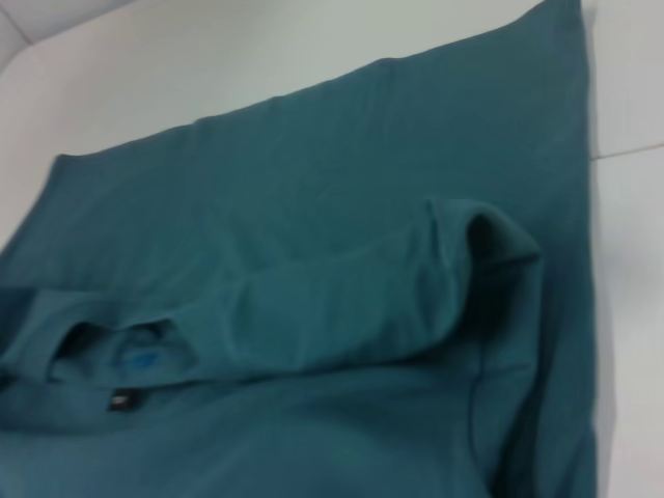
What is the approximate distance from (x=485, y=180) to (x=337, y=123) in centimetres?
15.7

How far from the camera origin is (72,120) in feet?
2.485

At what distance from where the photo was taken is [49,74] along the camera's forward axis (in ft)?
3.033

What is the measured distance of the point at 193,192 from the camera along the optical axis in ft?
1.704

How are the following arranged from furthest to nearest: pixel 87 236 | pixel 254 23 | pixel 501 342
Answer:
pixel 254 23
pixel 87 236
pixel 501 342

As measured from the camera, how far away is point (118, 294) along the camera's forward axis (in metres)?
0.466

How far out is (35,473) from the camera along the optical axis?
0.373 m

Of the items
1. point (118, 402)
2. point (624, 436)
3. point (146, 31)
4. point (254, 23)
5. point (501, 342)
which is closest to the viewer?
point (624, 436)

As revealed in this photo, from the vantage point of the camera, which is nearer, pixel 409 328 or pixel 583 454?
pixel 583 454

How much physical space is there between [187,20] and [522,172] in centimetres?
60.1

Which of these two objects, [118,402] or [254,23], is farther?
[254,23]

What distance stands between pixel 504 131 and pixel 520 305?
0.483ft

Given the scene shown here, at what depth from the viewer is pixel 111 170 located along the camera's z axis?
615 millimetres

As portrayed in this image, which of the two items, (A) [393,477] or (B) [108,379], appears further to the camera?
(B) [108,379]

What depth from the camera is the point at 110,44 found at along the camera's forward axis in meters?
0.896

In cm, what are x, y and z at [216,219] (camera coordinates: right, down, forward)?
(-9.3, -2.5, 47.8)

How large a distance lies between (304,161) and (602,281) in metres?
0.250

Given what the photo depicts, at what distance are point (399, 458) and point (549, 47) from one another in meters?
0.309

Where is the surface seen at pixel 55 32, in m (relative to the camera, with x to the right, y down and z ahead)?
(-0.470, -0.365, 1.056)

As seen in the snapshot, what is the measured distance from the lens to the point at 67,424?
391 mm

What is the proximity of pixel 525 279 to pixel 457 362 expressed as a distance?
0.171 ft

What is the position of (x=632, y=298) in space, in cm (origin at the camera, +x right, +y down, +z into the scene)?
(13.3, 2.1, 28.6)

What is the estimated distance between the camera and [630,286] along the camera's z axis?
0.954ft
